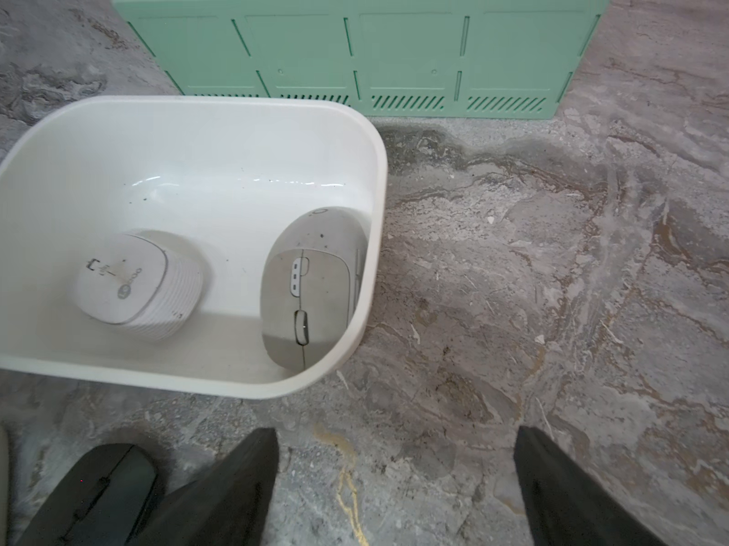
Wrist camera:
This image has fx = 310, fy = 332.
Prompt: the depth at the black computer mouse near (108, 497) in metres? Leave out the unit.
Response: 0.165

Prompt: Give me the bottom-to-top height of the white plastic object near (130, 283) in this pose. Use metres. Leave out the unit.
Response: 0.044

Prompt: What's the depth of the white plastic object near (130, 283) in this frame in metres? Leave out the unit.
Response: 0.191

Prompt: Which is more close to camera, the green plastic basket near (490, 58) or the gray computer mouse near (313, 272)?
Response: gray computer mouse

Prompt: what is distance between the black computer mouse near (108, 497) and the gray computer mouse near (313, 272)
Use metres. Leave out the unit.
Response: 0.156

